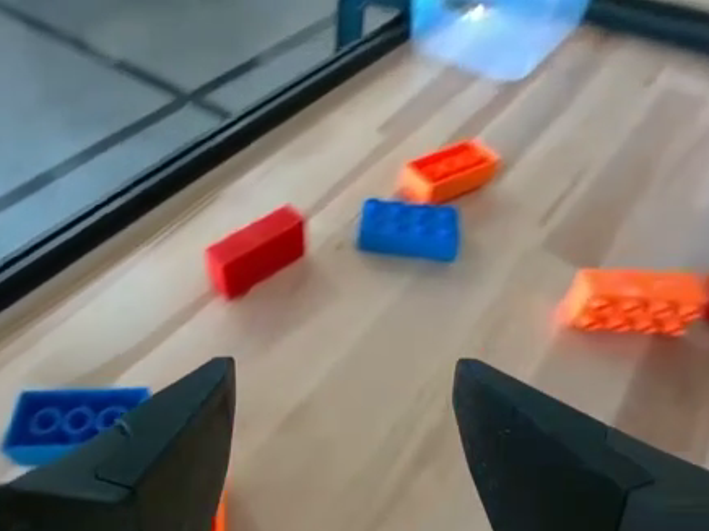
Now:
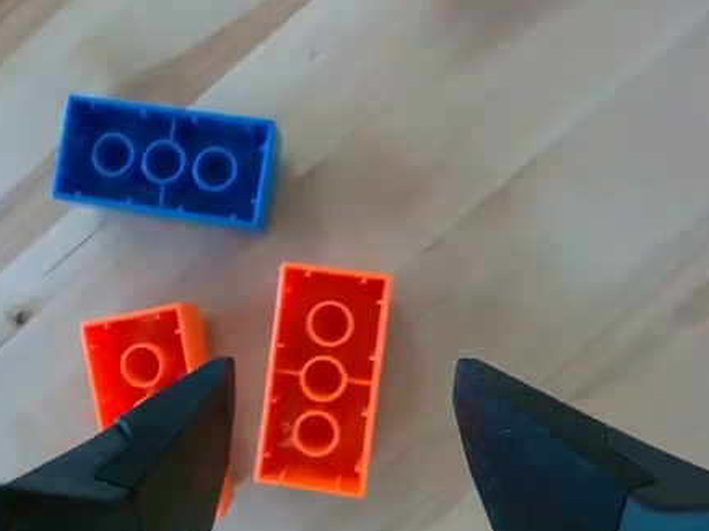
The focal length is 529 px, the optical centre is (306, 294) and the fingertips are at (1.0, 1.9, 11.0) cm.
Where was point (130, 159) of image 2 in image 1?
[56, 422]
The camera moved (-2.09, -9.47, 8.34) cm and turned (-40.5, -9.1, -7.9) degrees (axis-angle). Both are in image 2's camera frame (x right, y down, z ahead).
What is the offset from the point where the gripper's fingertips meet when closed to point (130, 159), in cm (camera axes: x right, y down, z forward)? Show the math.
In image 1: (56, 422)
Lens distortion: small
Corrected for the turn = (56, 422) rotated by (40.5, 9.1, 7.9) degrees = (146, -4)
Shift in y = -4 − 159 = -163 px
Pixels from centre = -4 − 294 = -298 px
Depth = (focal length × move down − pixels from centre × move ahead) ÷ shift = (529 × (-9.47) − (-298) × 8.34) ÷ (-163) = (-5009.63 − (-2485.32)) ÷ (-163) = -2524.31 ÷ (-163) = 15.5 cm
Right of the camera = (x − centre x) × depth ÷ focal length = (130 − 306) × 15.5 ÷ 529 = -5.2 cm
Down from the camera = (y − centre y) × depth ÷ focal length = (159 − 294) × 15.5 ÷ 529 = -4.0 cm
From the fingertips = (right, down, depth) − fingertips = (-5.2, -4.0, 15.5) − (1.0, 1.9, 11.0) = (-6.2, -5.9, 4.5) cm
Between the fingers? no
